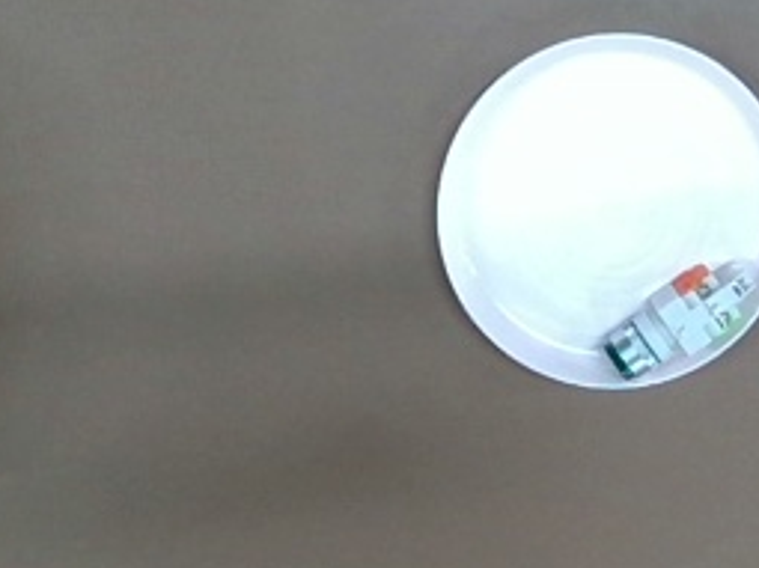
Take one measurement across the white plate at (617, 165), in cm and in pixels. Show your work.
Real size ≈ 18.4 cm
Opposite edges: (490, 338), (742, 85)
Size in the image = √((742 − 490)² + (338 − 85)²) = 357 px
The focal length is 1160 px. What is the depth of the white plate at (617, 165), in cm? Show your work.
Depth = focal length × real size ÷ size in the image = 1160 × 18.4 ÷ 357 = 59.8 cm
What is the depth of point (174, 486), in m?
0.648
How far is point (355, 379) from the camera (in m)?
0.634
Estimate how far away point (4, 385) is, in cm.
63.9
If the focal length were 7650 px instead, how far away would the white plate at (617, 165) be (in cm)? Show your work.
Depth = focal length × real size ÷ size in the image = 7650 × 18.4 ÷ 357 = 394.3 cm
